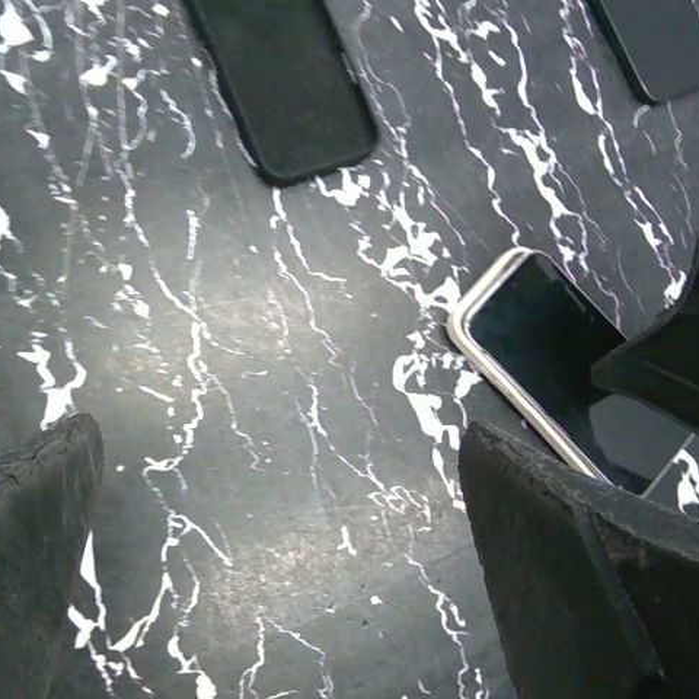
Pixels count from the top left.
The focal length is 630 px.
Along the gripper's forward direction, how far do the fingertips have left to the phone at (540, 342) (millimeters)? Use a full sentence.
In the gripper's forward direction, the gap from the tips to the phone at (540, 342) measures 157 mm.
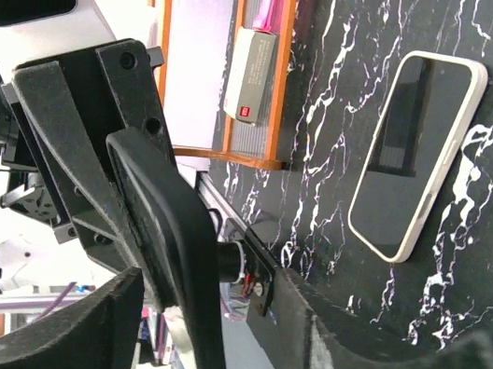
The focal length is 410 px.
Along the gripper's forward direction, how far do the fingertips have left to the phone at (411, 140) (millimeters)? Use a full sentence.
In the gripper's forward direction, the gap from the tips to the phone at (411, 140) measures 157 mm.
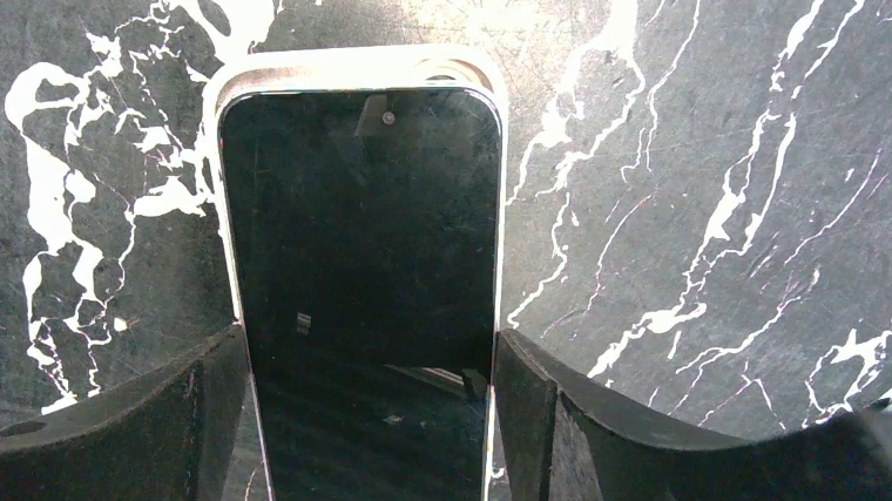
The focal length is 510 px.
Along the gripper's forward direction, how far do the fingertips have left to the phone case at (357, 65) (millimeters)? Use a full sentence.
In the gripper's forward direction, the gap from the tips to the phone case at (357, 65) measures 35 mm.
